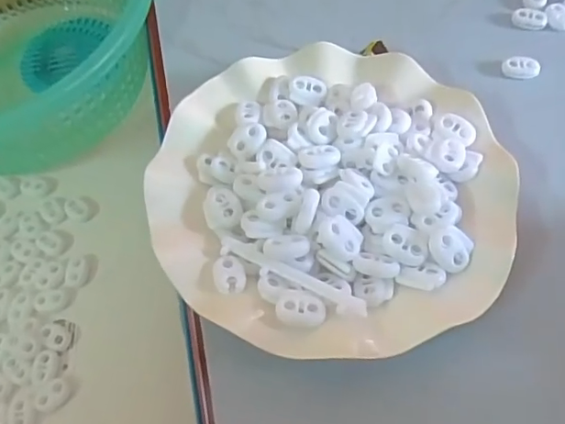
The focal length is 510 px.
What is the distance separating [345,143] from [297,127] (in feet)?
0.088

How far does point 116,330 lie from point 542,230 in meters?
0.258

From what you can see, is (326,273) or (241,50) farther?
(241,50)

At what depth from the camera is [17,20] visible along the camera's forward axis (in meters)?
0.475

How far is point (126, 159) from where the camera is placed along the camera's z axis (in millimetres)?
394

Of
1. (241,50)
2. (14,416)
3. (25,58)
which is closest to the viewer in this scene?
(14,416)

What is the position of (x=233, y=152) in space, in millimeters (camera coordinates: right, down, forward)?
(-26, -32, 275)

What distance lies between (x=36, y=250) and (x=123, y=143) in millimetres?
101

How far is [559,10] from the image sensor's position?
0.343 meters

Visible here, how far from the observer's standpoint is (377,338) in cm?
22.3

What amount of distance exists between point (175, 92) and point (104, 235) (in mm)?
115

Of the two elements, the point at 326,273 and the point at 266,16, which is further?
the point at 266,16

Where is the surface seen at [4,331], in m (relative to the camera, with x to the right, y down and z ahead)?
(-0.178, 0.077, 0.330)

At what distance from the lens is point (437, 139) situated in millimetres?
270

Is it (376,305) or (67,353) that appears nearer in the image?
(376,305)

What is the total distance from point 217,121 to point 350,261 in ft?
0.378

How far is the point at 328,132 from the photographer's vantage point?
0.269 m

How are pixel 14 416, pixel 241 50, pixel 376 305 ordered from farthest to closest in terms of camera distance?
pixel 241 50 > pixel 14 416 > pixel 376 305

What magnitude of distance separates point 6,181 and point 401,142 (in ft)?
0.970

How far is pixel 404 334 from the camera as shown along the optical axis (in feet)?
0.730

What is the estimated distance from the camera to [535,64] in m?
0.320

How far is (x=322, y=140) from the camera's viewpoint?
0.883 feet

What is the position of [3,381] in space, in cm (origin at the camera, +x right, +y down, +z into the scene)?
(-17.0, 10.3, 31.3)
